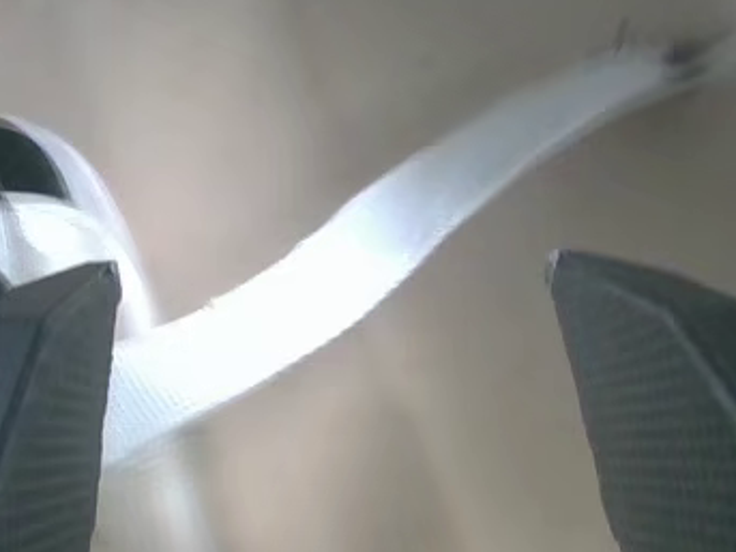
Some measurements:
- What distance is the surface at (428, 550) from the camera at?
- 0.164 m
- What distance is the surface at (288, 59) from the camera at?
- 0.215 m
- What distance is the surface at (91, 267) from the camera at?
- 0.095 m
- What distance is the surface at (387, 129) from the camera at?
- 0.195 m
